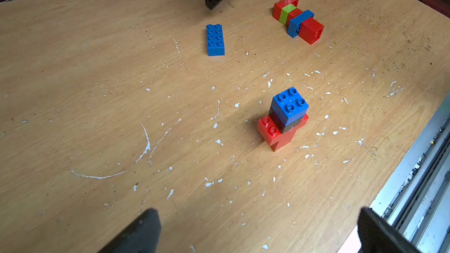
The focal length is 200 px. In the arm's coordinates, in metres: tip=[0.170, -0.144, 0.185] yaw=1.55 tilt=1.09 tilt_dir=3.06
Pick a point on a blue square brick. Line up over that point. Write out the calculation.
Blue square brick: at (296, 22)
Where the gripper would land: (236, 240)
Error right in the picture ≈ 0.111 m
Error up in the picture ≈ 0.360 m
Picture right, in the arm's axes = (cos(yaw), sin(yaw)) = (cos(1.55), sin(1.55)) = (0.021, 1.000)
Picture up, in the arm's axes = (-sin(yaw), cos(yaw)) = (-1.000, 0.021)
Move = error right × picture right + error up × picture up = 0.111 × (0.021, 1.000) + 0.360 × (-1.000, 0.021) = (-0.358, 0.119) m
Target = tip + move = (0.170, -0.144) + (-0.358, 0.119) = (-0.188, -0.025) m
Distance to move = √((-0.358)² + 0.119²) = 0.377 m
Lined up before the move (within 0.02 m)? 0.377 ≥ 0.02, so no
